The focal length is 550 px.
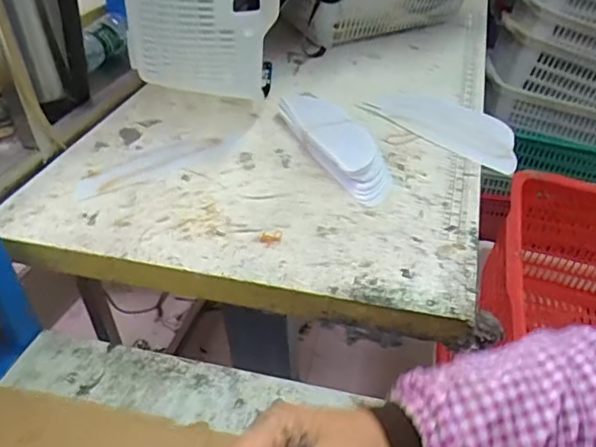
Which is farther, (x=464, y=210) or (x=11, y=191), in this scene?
(x=11, y=191)

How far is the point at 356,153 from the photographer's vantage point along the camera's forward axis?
2.221ft

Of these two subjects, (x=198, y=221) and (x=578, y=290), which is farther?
(x=578, y=290)

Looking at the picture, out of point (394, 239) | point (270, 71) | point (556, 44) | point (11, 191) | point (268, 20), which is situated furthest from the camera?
point (556, 44)

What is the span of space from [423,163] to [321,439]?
1.565 feet

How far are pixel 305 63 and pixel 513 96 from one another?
61.2 cm

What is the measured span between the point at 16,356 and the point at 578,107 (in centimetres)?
128.6

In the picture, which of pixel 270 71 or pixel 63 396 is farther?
pixel 270 71

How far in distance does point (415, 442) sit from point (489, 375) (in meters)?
0.064

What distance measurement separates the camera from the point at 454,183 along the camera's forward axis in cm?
67.0

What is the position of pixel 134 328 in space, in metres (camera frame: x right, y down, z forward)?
(-0.425, 0.272, 1.456)

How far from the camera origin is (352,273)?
549mm

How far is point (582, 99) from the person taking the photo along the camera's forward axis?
130.3 cm

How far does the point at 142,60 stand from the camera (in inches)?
30.83

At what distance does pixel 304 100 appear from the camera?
0.806 meters

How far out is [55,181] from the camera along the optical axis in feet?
2.278

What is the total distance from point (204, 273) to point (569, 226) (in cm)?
70.3

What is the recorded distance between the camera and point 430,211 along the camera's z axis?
621 mm

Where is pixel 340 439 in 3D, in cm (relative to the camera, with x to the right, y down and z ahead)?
(2.3, 11.4, 29.2)

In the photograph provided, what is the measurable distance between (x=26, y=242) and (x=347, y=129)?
15.90 inches

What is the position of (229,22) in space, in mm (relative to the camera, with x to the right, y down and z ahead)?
(-87, -259, 715)

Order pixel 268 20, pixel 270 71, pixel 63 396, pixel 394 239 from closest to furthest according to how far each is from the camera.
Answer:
pixel 63 396 < pixel 394 239 < pixel 268 20 < pixel 270 71

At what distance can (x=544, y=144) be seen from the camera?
138.7 centimetres
